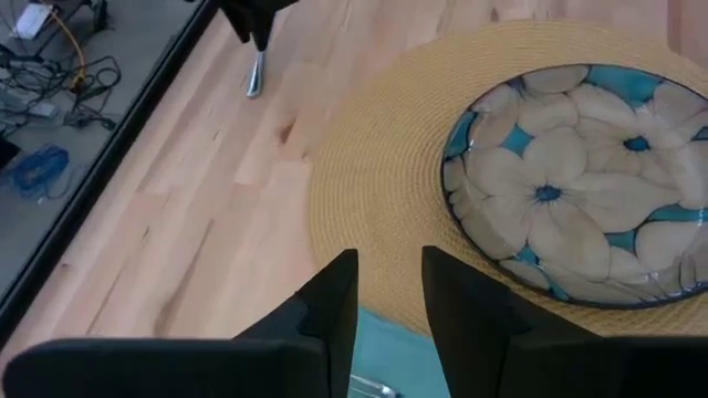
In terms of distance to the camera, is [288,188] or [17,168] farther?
[17,168]

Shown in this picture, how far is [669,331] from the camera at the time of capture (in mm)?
236

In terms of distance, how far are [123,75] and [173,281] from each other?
2258 millimetres

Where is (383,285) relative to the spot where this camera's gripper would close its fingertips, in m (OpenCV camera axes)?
(0.012, 0.050, 0.191)

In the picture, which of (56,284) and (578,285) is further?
(56,284)

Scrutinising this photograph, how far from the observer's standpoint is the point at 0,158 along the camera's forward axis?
6.571ft

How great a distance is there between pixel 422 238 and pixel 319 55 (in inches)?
11.21

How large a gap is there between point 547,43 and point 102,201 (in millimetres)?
549

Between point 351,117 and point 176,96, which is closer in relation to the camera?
point 351,117

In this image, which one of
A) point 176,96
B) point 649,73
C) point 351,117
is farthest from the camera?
point 176,96

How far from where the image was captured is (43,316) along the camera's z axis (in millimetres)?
388

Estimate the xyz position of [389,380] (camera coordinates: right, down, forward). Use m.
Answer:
(0.023, 0.126, 0.253)

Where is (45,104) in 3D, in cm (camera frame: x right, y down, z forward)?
(-189.5, -60.2, 215.8)

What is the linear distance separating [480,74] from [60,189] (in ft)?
7.16

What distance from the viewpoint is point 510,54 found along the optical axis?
1.228 ft

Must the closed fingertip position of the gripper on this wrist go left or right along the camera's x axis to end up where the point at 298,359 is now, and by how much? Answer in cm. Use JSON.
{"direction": "left", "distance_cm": 1.7}

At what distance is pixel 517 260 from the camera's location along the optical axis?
0.27 m

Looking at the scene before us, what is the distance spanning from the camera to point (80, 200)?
43.8 centimetres

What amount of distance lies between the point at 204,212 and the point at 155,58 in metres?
2.15

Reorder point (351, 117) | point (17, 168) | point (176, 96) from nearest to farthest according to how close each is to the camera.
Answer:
1. point (351, 117)
2. point (176, 96)
3. point (17, 168)

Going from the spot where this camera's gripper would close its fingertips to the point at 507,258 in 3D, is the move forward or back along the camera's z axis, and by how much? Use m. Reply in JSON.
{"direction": "forward", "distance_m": 0.156}

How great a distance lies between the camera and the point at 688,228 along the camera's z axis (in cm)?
24.7

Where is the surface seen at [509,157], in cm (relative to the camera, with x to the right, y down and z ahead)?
(13.3, -4.0, 31.1)

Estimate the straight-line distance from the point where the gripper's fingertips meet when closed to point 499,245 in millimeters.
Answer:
190

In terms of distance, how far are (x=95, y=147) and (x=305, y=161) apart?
79.06 inches

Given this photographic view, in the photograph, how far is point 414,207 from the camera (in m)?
0.33

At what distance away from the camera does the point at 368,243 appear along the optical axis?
1.053 feet
